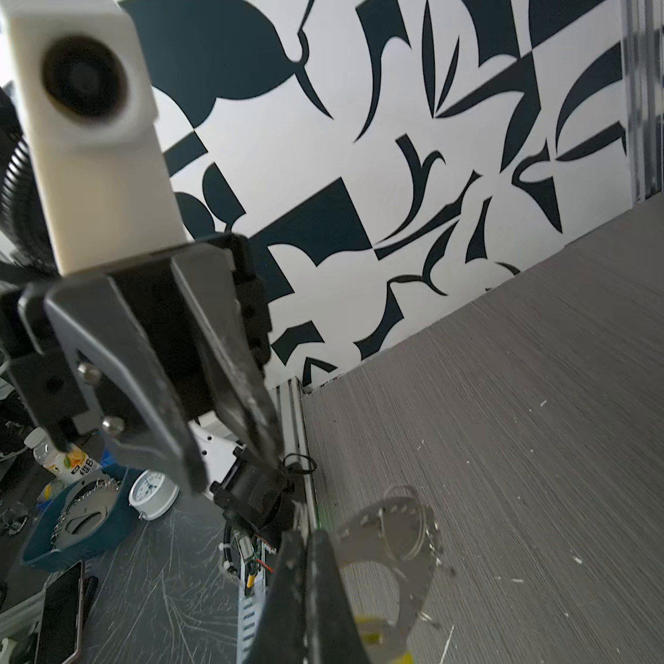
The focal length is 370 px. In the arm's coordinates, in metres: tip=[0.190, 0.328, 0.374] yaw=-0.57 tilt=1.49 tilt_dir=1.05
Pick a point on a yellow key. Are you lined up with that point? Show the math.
Yellow key: pixel (373, 627)
Spot straight below the gripper: below the image
Offset right in the image ≈ 0.021 m
Offset up in the image ≈ -0.026 m (measured in the arm's xy plane; from this camera angle, the point appears above the landing spot)
Image right, in the arm's axes = (cos(yaw), sin(yaw)) = (cos(-0.57), sin(-0.57)) = (0.842, -0.540)
Image up, in the arm's axes = (-sin(yaw), cos(yaw)) = (0.540, 0.842)
Move = offset right × image right + offset up × image up = 0.021 × (0.842, -0.540) + (-0.026) × (0.540, 0.842) = (0.004, -0.033) m
Target = tip + move = (0.190, 0.328) + (0.004, -0.033) = (0.194, 0.295) m
Distance to move = √(0.004² + (-0.033)²) = 0.033 m
Lined up (within 0.02 m)? 0.033 ≥ 0.02, so no
